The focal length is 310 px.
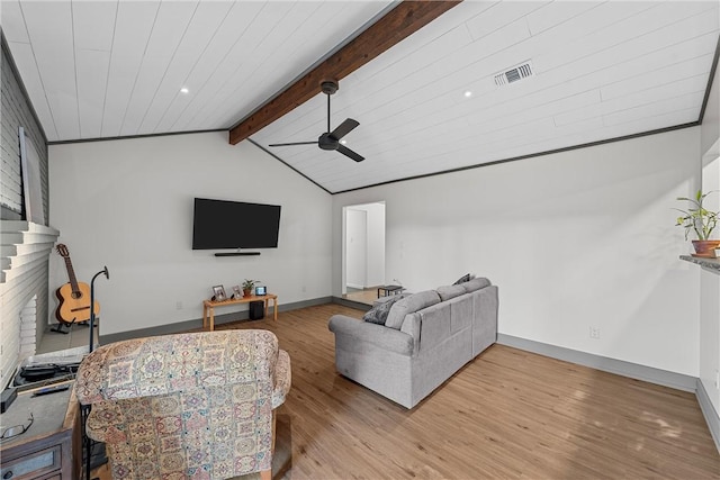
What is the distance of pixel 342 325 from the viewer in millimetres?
3078

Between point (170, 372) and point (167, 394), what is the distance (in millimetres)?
154

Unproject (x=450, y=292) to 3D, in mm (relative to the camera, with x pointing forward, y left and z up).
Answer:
(3422, -1003, -586)

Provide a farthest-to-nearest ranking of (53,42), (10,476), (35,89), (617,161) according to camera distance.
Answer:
(617,161) > (35,89) > (53,42) > (10,476)

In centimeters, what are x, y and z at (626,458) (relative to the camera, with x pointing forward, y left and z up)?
(210, -181, -148)

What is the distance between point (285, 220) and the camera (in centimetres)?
623

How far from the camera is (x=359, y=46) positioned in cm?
279

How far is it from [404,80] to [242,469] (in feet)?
11.6

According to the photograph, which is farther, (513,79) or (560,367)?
(560,367)

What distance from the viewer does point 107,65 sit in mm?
2484

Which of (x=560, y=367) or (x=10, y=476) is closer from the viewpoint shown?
(x=10, y=476)

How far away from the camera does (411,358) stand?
2611 mm

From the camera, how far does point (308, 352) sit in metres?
4.00

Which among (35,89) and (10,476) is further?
(35,89)

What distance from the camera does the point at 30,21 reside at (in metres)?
1.85

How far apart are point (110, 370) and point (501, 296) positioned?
427 centimetres

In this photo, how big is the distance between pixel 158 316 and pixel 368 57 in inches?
182

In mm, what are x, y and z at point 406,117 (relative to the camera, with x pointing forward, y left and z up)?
(3883, -587, 1542)

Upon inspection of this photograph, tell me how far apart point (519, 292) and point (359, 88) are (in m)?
3.33

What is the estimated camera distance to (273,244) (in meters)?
5.88

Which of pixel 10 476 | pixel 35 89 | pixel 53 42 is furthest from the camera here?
pixel 35 89

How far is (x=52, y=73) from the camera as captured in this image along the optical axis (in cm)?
243

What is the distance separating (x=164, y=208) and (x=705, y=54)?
6.18 m
